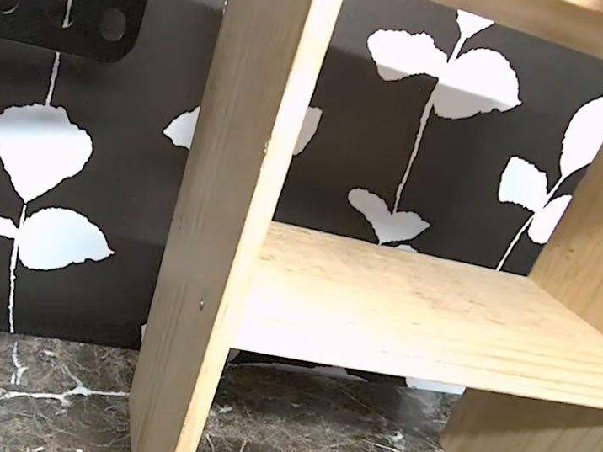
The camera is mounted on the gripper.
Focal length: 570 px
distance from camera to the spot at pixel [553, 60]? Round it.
0.74 meters
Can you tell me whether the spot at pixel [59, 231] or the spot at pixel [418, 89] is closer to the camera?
the spot at pixel [59, 231]
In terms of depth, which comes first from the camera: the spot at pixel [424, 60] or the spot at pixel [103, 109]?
the spot at pixel [103, 109]
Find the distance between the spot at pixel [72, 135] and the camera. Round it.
0.57 meters
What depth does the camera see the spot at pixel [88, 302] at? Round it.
0.64 meters
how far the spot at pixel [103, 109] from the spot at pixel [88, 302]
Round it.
0.22 meters
